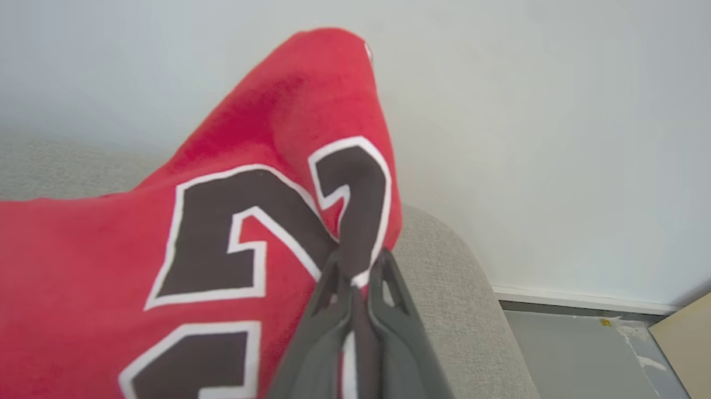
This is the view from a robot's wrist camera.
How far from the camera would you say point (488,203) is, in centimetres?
Roughly 50.1 cm.
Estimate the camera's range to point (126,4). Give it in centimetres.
Roughly 31.6 cm.
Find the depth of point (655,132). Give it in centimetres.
Roughly 46.1 cm.
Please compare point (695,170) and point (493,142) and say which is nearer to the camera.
Point (493,142).
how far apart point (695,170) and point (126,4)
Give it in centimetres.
Roughly 70.2 cm.
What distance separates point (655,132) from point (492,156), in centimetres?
Roughly 21.4 cm.
